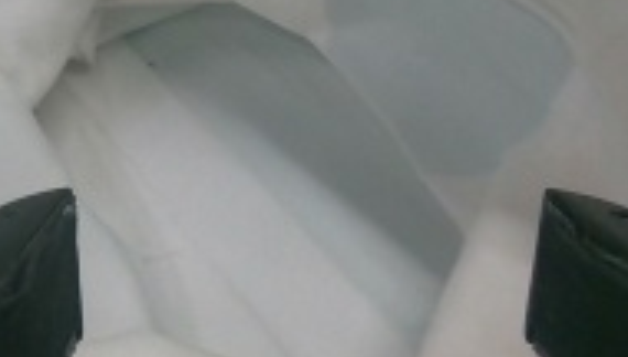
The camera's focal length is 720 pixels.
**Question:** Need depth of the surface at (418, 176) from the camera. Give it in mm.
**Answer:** About 287 mm from the camera.

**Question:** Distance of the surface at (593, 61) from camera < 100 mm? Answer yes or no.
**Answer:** no

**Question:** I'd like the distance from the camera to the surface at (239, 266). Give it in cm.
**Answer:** Roughly 26.7 cm from the viewpoint.

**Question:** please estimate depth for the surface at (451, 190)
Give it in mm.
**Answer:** I'd estimate 271 mm.

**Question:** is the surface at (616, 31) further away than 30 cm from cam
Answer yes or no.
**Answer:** no

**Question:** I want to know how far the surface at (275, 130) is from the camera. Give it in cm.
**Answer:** That's 30.8 cm.

